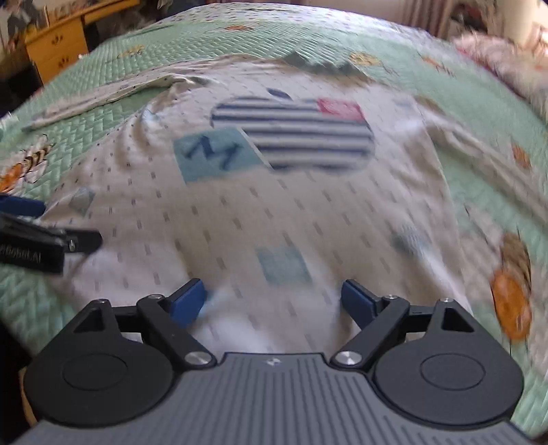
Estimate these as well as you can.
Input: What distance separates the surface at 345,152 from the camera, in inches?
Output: ~8.8 in
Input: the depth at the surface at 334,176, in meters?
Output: ~0.204 m
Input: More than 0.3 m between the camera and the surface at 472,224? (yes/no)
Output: no
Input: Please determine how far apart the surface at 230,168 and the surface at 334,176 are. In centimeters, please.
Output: ~8.6 cm
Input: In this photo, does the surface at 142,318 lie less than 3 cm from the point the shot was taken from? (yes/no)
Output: no
